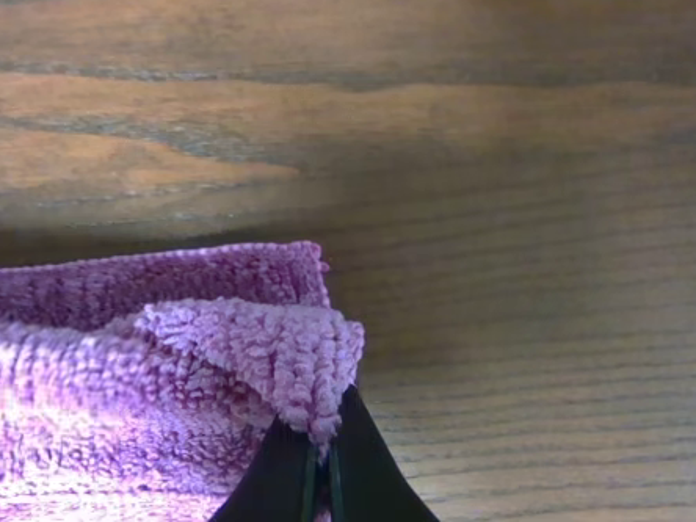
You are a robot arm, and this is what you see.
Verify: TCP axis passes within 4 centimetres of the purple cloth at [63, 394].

No.

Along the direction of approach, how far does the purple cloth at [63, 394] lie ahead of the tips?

Around 0.014 metres.

